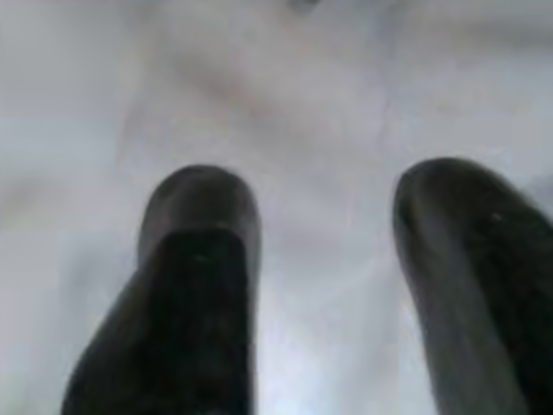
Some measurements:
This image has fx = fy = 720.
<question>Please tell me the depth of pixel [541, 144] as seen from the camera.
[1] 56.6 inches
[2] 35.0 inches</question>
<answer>2</answer>
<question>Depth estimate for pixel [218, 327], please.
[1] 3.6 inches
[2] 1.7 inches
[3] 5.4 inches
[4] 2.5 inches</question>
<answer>4</answer>
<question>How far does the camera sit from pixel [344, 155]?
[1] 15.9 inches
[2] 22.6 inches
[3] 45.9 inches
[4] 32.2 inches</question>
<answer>4</answer>
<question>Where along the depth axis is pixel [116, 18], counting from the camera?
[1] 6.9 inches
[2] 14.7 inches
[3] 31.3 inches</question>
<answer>3</answer>
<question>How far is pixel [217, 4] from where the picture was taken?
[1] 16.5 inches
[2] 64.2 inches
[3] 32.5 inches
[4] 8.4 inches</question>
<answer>3</answer>
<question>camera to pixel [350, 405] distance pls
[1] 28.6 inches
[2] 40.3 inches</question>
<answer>1</answer>
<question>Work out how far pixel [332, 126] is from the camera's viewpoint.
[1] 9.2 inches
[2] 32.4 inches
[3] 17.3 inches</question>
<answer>2</answer>
